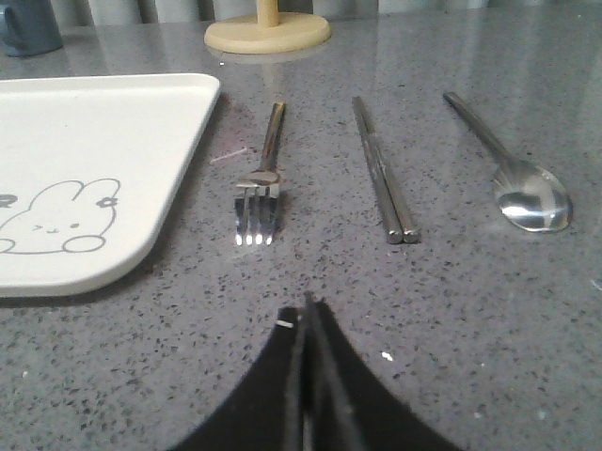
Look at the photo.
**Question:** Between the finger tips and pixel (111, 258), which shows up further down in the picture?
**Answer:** the finger tips

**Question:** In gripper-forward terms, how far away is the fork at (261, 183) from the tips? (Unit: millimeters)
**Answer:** 124

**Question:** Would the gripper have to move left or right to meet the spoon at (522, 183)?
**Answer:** right

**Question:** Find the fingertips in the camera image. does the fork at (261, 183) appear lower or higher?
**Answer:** higher

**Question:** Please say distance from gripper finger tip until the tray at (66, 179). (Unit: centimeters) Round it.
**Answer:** 23

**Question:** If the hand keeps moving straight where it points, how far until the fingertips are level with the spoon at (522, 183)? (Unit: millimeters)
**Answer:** 145

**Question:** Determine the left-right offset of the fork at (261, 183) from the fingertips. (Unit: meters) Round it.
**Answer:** 0.02 left

